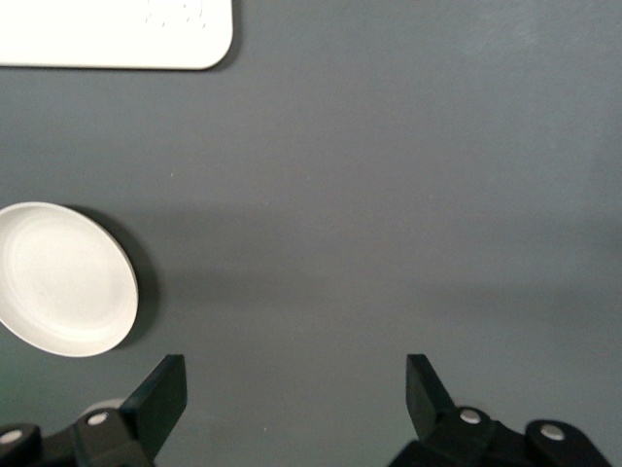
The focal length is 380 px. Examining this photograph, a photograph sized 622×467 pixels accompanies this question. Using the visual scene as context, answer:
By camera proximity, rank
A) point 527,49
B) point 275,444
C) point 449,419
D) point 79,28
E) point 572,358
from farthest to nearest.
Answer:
point 275,444 → point 572,358 → point 79,28 → point 527,49 → point 449,419

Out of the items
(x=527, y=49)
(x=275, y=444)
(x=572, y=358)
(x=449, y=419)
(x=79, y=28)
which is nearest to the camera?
(x=449, y=419)

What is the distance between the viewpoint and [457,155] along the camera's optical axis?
383mm

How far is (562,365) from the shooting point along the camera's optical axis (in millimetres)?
451

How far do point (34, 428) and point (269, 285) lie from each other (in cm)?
34.7

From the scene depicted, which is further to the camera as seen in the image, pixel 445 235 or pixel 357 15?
pixel 445 235

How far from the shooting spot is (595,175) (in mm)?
378

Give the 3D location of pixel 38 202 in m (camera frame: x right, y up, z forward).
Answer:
(-0.301, 0.035, 0.407)

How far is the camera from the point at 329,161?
395mm

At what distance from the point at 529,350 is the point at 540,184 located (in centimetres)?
20.3

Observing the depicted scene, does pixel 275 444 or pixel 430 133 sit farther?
pixel 275 444

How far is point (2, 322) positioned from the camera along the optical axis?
49.7cm

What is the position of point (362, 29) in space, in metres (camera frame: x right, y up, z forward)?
(0.047, 0.194, 0.354)

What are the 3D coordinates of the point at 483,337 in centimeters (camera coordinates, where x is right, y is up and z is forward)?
(20.3, -12.2, 44.7)

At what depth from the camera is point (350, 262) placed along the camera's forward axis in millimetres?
430

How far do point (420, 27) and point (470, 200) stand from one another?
178 millimetres

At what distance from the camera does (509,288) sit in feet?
1.393

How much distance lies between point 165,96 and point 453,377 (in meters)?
0.466

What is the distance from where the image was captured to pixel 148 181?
0.418 metres

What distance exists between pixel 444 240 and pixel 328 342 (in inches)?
7.32

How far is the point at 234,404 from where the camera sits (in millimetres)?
509

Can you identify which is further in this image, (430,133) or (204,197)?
(204,197)

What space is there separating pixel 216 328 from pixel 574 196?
43.3 cm
